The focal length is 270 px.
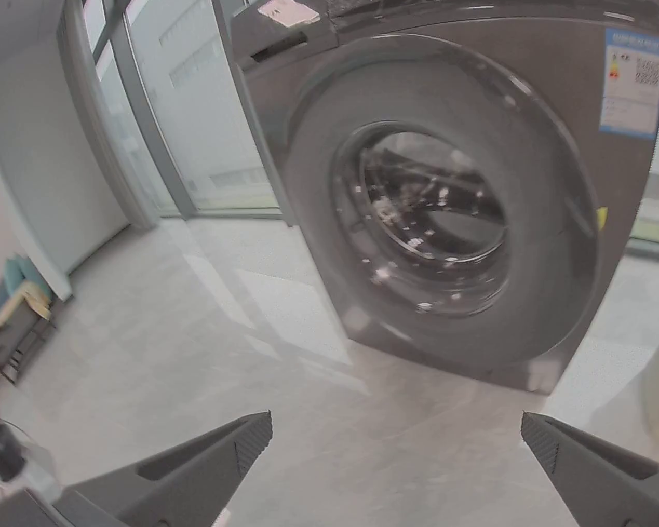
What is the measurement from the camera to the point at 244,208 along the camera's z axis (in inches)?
81.89

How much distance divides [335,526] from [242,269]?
3.958ft

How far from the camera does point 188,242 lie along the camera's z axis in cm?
206.3

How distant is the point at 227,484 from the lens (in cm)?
7.2

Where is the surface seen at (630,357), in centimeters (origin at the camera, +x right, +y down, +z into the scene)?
(79.4, 25.1, 41.2)

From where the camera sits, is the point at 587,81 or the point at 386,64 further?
the point at 386,64

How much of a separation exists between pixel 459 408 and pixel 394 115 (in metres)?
0.625

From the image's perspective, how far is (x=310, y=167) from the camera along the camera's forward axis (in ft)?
1.524

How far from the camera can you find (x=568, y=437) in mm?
53

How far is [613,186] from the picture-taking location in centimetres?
19.0

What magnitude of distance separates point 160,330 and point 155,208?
2.154m

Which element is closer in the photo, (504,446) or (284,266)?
(504,446)

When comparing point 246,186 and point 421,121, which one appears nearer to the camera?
point 421,121

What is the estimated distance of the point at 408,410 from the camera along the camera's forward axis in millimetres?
582

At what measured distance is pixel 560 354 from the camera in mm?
365

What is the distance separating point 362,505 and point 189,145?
2402mm

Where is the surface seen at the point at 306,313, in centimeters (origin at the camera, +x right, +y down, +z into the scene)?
(-8.8, 18.1, 99.0)
